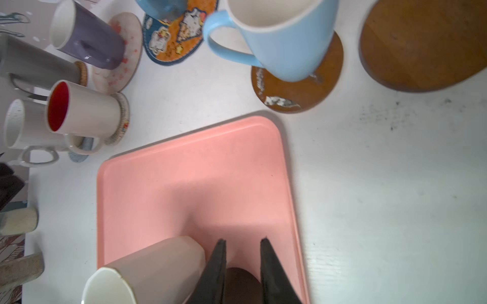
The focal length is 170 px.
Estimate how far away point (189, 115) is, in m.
0.284
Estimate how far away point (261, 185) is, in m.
0.221
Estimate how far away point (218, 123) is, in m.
0.260
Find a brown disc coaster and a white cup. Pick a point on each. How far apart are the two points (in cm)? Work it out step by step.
Brown disc coaster: at (288, 97), depth ≈ 20.8 cm
White cup: at (83, 112), depth ≈ 28.5 cm
Gap across the image ≈ 32.1 cm
Depth gap = 28.5 - 20.8 = 7.7 cm
Straight-line distance = √(gap across the image² + depth gap²) = √(32.1² + 7.7²) = 33.0 cm
